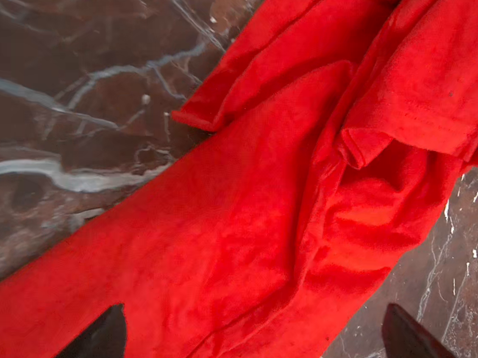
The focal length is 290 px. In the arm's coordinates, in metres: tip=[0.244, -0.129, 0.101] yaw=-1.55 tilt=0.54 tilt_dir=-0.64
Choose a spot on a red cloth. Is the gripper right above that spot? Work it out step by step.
Red cloth: at (395, 75)
Where the gripper would land: (205, 247)
Error right in the picture: about 0.095 m
Error up in the picture: about 0.090 m
Picture right, in the arm's axes = (cos(yaw), sin(yaw)) = (cos(-1.55), sin(-1.55)) = (0.021, -1.000)
Picture up, in the arm's axes = (-sin(yaw), cos(yaw)) = (1.000, 0.021)
Move = error right * picture right + error up * picture up = 0.095 * (0.021, -1.000) + 0.090 * (1.000, 0.021) = (0.092, -0.093) m
Goal = tip + move = (0.244, -0.129) + (0.092, -0.093) = (0.336, -0.222) m
Length of the move = sqrt(0.092^2 + (-0.093)^2) = 0.131 m
Lined up (within 0.02 m)? 0.131 >= 0.02, so no
